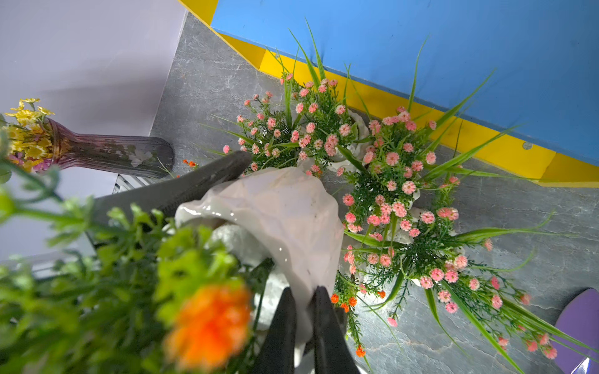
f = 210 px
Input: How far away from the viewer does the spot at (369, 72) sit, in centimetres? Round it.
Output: 23
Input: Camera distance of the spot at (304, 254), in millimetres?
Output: 93
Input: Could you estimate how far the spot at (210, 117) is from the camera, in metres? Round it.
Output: 0.49
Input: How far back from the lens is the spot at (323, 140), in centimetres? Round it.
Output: 23
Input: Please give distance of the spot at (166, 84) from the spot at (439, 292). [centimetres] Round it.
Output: 69
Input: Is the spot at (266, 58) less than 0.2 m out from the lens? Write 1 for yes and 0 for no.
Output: 0
